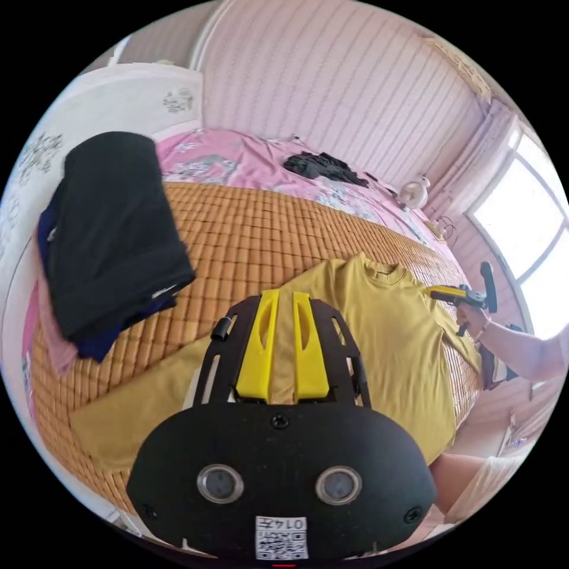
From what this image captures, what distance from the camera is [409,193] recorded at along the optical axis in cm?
113.5

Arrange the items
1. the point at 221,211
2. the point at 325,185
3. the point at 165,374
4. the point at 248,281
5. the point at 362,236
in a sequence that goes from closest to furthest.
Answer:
the point at 165,374 → the point at 248,281 → the point at 221,211 → the point at 362,236 → the point at 325,185

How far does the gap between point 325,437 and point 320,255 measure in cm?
47.4

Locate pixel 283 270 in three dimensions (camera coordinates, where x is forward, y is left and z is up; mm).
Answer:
(409, 9, 47)

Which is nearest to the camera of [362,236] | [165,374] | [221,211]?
[165,374]

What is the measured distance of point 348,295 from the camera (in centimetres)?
40.3

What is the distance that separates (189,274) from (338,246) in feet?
1.48

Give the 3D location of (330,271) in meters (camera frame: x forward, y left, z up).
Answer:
(0.427, -0.112, 0.047)

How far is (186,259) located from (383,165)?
2457mm

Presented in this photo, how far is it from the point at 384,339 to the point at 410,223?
1.17 metres

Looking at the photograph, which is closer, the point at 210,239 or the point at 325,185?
the point at 210,239

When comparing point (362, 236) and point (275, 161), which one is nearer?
point (362, 236)

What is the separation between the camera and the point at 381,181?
152.7cm

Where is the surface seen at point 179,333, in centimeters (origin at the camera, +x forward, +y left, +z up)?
(26.4, 19.9, -8.0)

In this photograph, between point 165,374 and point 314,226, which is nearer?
point 165,374

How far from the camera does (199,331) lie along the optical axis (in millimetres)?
279

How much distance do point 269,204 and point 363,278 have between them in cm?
40.6

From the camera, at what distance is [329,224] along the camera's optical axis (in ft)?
1.95

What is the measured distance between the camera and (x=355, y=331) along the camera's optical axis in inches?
14.22

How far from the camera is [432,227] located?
127.2 cm

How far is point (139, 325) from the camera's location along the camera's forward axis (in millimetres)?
241

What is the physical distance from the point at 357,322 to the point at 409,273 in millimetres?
393

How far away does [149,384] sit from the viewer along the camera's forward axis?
199mm
